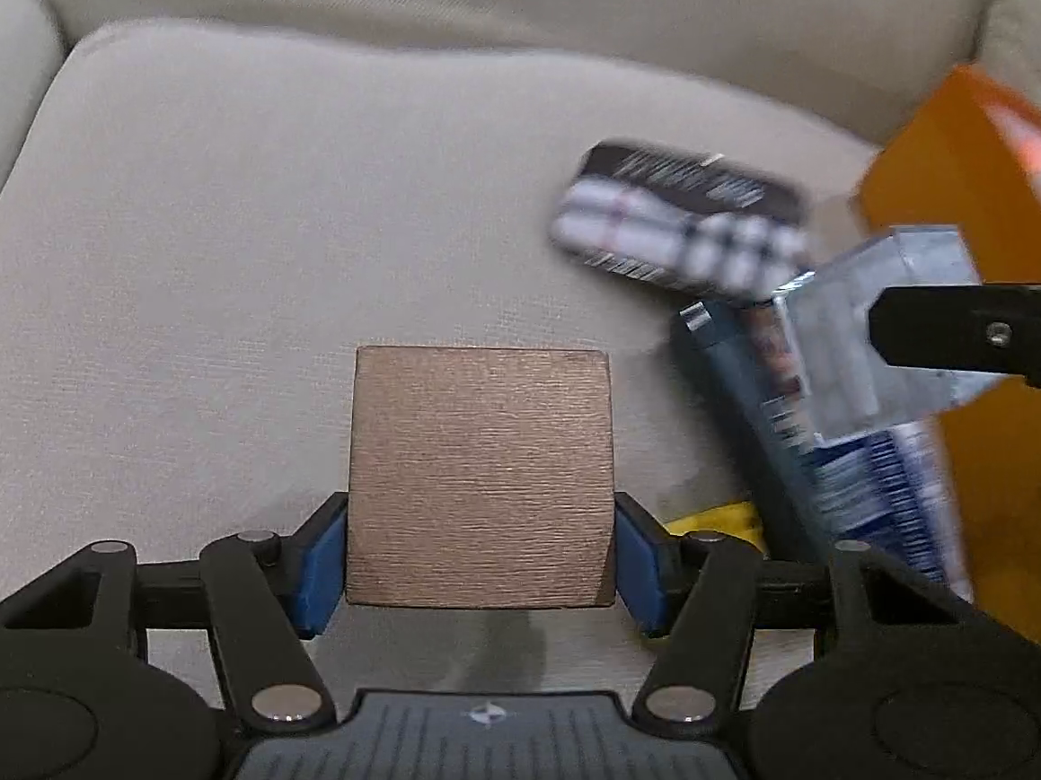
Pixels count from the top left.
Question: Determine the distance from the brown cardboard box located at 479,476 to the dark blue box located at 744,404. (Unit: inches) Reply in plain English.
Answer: The Euclidean distance from the brown cardboard box located at 479,476 to the dark blue box located at 744,404 measures 5.3 inches.

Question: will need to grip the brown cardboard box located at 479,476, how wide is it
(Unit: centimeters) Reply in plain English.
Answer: The true width of the brown cardboard box located at 479,476 is 5.5 centimeters.

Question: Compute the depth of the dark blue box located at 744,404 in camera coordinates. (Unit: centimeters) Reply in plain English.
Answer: In this image, the depth of the dark blue box located at 744,404 is roughly 23.6 centimeters.

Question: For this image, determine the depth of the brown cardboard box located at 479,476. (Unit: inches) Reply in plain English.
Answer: From the lens, the brown cardboard box located at 479,476 is about 5.4 inches away.

